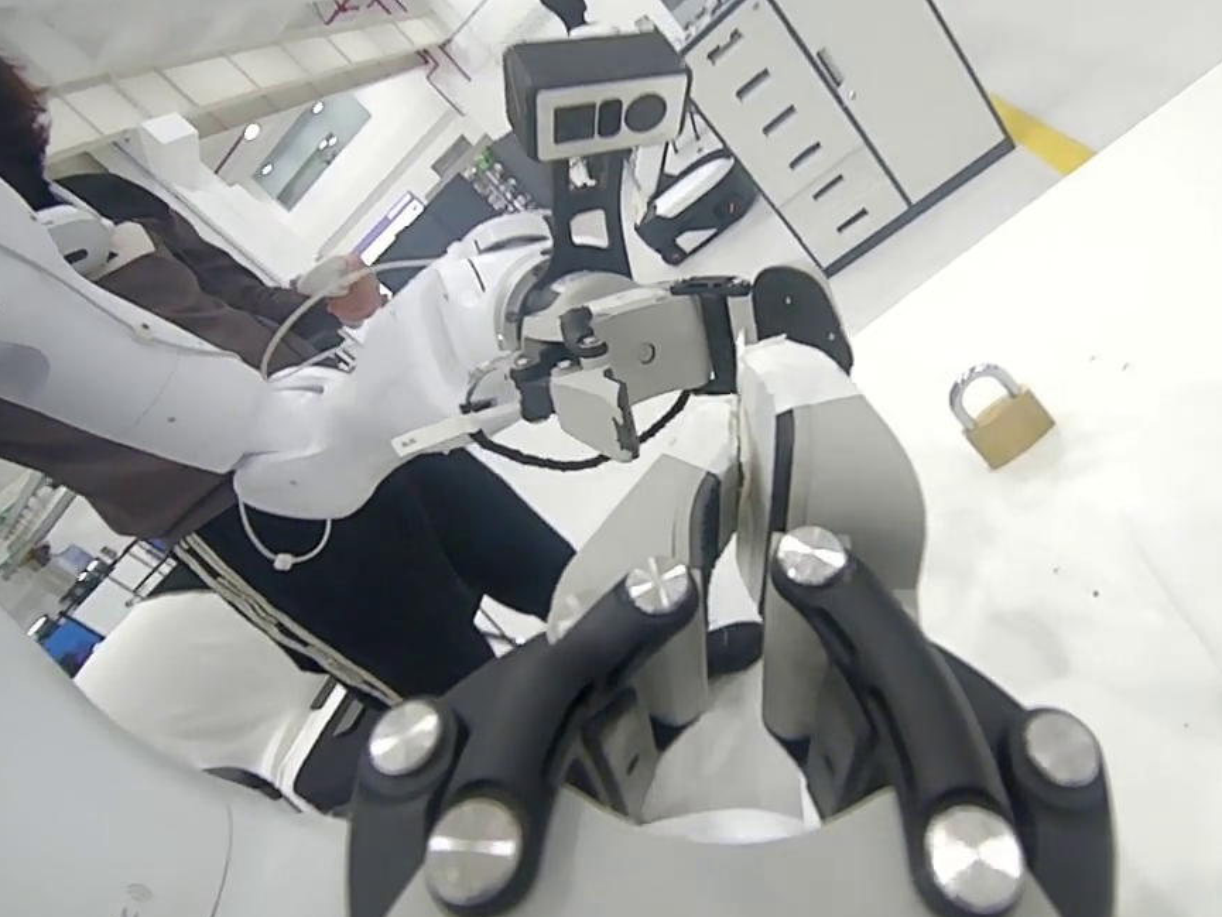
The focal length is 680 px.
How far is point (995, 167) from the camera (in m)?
1.97
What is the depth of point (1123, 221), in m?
0.45
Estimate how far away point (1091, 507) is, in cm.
33.0
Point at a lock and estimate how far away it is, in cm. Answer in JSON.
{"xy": [1006, 417], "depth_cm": 37.7}
